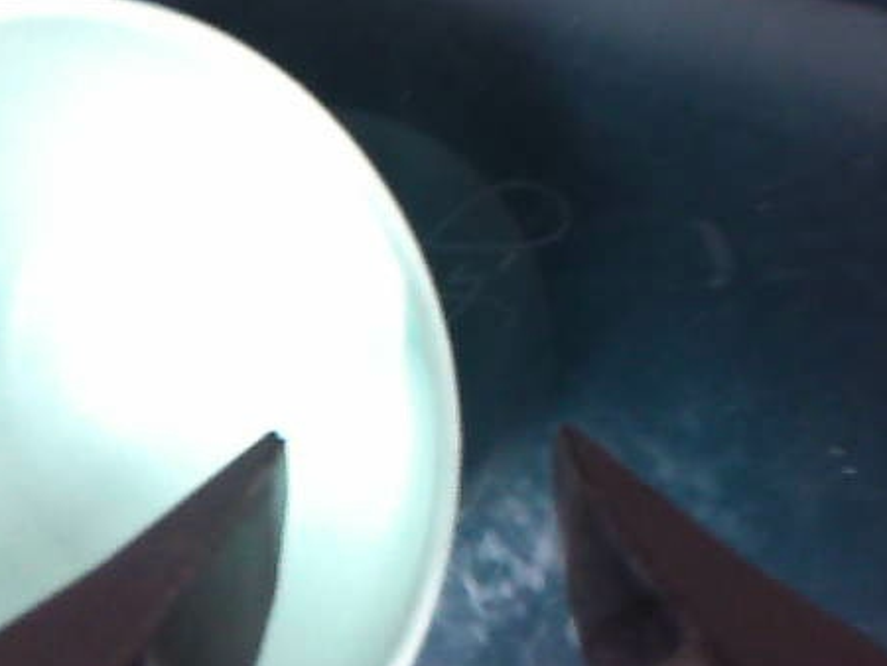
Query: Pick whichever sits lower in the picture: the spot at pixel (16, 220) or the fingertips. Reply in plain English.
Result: In the picture, the fingertips appear lower than the spot at pixel (16, 220).
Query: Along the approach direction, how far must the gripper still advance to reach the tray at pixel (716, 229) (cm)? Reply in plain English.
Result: The forward distance from the fingertips along the tool axis to the tray at pixel (716, 229) is 4.0 centimeters.
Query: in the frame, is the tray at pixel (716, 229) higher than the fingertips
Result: Yes.
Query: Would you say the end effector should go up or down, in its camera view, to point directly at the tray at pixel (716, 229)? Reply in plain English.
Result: Aiming the end effector at the tray at pixel (716, 229) requires, in the camera image, a move up.
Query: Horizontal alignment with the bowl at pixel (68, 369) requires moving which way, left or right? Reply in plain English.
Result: With the gripper as reference, the bowl at pixel (68, 369) sits to the left.
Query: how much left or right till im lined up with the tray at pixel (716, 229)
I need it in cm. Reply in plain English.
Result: The left/right gap between the gripper fingers and the tray at pixel (716, 229) measures 5.1 centimeters right.
